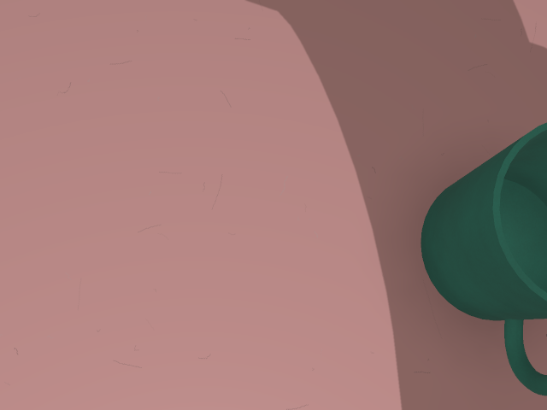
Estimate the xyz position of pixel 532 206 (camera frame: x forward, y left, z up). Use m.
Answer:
(0.393, -0.155, -0.001)

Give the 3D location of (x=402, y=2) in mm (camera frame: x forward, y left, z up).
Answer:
(417, -81, 128)

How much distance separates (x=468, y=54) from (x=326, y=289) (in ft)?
0.567

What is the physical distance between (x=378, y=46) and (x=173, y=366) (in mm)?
225

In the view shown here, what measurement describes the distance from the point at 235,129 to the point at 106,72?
0.271ft

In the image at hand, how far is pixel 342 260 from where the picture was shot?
1.263ft

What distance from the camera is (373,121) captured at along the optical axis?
40.2 centimetres

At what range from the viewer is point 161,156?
1.281 ft

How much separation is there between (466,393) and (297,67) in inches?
8.45

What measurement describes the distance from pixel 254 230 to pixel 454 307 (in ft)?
0.408

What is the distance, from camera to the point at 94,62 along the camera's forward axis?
0.399m

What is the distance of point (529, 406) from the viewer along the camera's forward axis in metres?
0.375

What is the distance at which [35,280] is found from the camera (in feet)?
1.226

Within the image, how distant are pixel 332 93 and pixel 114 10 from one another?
0.139 m

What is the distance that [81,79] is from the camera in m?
0.396

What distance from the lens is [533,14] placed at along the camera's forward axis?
1.382 feet

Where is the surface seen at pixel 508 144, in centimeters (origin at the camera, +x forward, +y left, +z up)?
(40.4, -14.4, 3.7)

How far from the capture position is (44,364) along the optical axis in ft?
1.201
